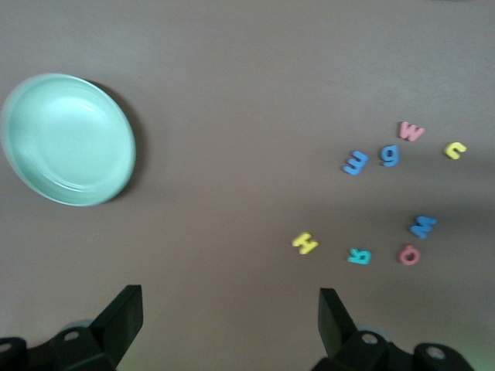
1. left or right for the mint green plate located at (x=67, y=138)
left
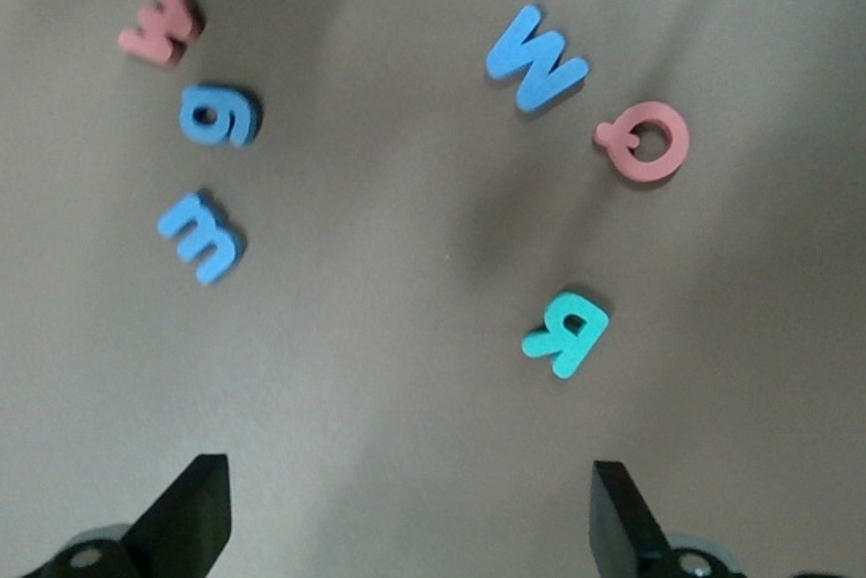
2. left or right for the small blue foam letter located at (x=565, y=339)
right
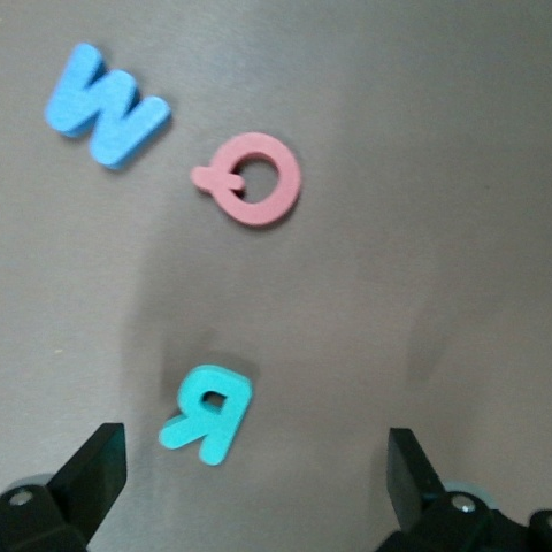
3. left or right for the small blue foam letter located at (x=201, y=420)
left
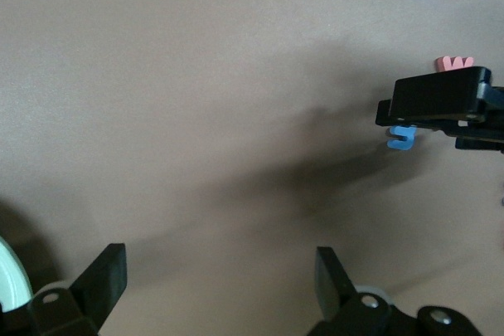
4. left or right for the mint green plate located at (x=0, y=275)
left
